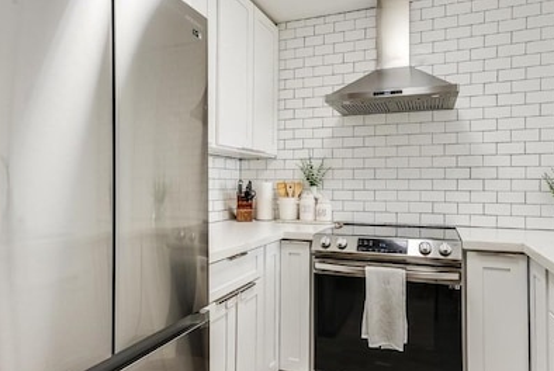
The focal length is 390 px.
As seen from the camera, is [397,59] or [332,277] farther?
[397,59]

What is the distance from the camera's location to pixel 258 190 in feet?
9.55

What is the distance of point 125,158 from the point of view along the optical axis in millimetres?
941

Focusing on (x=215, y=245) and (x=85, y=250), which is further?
(x=215, y=245)

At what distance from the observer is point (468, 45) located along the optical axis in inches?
97.8

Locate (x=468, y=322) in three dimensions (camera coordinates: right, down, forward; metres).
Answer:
(0.97, 0.69, 1.94)

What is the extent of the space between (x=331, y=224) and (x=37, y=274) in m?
2.08

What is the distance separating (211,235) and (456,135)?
5.52ft

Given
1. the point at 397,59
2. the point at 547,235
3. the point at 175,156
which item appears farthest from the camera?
the point at 397,59

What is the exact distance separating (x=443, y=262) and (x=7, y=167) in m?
1.83

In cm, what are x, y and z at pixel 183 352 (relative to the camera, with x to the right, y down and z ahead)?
(-27, 48, 113)

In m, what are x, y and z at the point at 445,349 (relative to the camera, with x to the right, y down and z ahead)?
(0.84, 0.81, 1.91)

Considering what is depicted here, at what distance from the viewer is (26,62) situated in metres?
0.73

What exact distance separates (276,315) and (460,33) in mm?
2131

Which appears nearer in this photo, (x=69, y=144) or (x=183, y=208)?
(x=69, y=144)

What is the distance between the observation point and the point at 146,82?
1013mm

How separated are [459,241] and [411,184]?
717mm

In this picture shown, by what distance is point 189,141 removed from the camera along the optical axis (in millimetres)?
1167

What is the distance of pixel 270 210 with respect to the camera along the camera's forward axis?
2.89m

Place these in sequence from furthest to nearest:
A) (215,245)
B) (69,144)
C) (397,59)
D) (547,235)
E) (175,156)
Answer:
(397,59), (547,235), (215,245), (175,156), (69,144)

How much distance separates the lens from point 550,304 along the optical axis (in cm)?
155

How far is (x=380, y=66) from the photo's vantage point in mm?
2604

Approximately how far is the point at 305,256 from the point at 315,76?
1403mm
